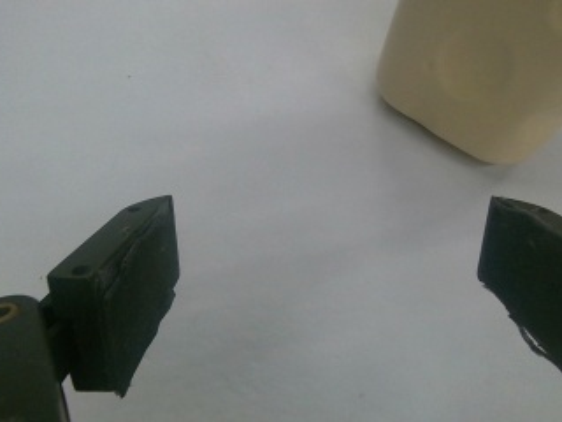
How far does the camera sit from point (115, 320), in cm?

About 6.8 cm.

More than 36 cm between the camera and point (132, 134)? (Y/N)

N.

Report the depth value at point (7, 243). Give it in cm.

About 14.5 cm.

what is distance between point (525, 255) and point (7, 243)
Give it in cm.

About 16.9 cm.

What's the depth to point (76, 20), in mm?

About 213 mm.

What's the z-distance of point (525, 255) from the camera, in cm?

About 8.1 cm.

